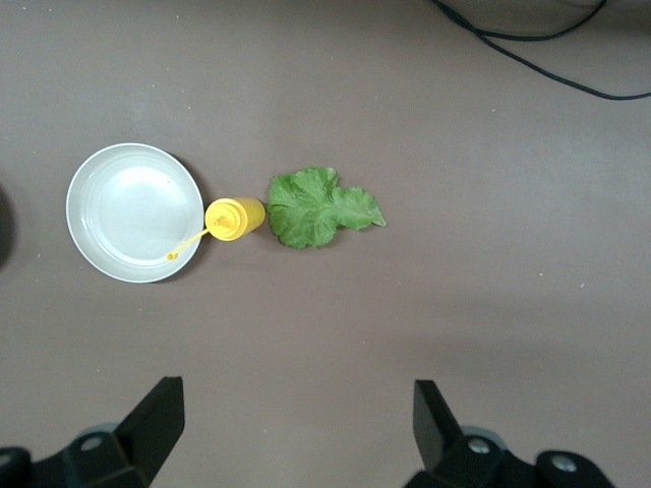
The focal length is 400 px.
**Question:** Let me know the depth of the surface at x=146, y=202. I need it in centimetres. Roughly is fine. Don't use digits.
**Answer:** Fifty-seven centimetres.

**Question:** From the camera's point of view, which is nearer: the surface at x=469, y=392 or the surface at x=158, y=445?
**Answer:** The surface at x=158, y=445.

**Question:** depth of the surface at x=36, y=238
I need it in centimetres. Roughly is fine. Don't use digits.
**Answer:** Fifty-nine centimetres.

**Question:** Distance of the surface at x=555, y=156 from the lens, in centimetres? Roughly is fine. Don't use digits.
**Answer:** Fifty-six centimetres.

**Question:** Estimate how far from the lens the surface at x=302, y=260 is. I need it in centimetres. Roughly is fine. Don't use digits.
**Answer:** Fifty-eight centimetres.

